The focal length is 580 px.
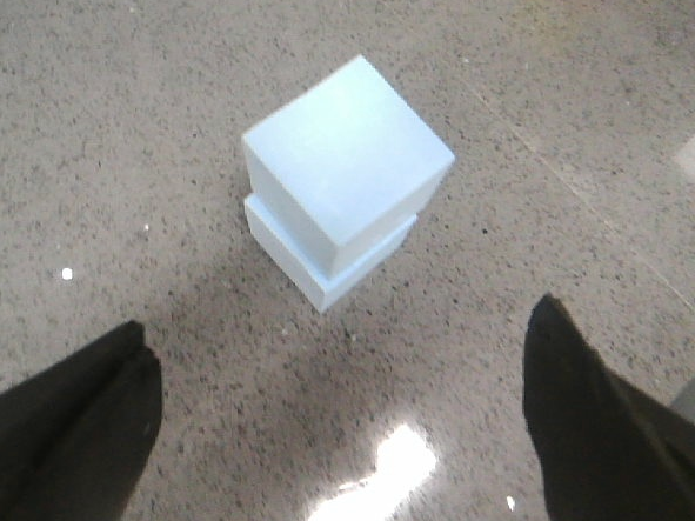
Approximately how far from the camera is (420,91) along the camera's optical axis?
14.28 inches

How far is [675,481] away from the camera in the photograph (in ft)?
0.222

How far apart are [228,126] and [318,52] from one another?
7.6cm

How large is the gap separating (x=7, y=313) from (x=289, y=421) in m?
0.156

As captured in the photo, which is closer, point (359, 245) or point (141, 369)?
point (141, 369)

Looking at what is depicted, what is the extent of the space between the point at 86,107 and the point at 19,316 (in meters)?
0.124

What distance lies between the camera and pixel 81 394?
0.262 ft

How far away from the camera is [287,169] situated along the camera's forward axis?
21.3 cm

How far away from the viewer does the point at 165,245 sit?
1.054 ft

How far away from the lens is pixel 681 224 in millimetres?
356

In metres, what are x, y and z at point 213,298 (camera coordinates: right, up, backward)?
(-0.073, -0.020, -0.316)

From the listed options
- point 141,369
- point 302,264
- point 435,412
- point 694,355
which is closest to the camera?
point 141,369

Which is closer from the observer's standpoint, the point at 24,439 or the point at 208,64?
the point at 24,439

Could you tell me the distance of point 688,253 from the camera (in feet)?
1.152

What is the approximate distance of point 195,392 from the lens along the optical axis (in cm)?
30.3

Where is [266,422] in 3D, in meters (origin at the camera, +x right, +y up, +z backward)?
(-0.042, -0.084, -0.303)

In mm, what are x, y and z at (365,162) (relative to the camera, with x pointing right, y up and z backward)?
(7, 37, -216)

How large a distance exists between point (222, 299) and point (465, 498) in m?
0.164

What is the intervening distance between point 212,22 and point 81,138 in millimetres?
107

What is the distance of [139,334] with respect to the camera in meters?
0.097

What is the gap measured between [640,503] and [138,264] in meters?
0.288

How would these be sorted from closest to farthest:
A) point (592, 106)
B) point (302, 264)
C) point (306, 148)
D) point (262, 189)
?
1. point (306, 148)
2. point (262, 189)
3. point (302, 264)
4. point (592, 106)

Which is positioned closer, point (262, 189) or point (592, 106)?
point (262, 189)
